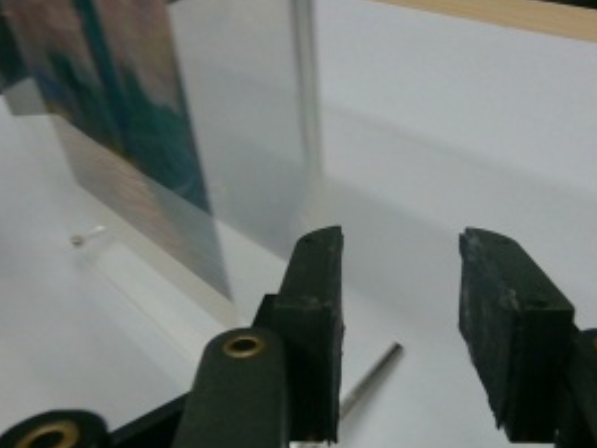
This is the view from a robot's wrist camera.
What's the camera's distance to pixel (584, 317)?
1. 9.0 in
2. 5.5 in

1. 9.0 in

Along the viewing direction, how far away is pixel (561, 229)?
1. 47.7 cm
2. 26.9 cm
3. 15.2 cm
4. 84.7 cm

2. 26.9 cm

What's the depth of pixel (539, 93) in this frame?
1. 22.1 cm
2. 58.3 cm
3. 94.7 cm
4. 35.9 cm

4. 35.9 cm

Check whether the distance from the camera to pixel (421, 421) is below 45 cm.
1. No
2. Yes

2. Yes

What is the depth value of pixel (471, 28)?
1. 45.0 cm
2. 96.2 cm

1. 45.0 cm

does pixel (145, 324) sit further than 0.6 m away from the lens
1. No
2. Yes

1. No

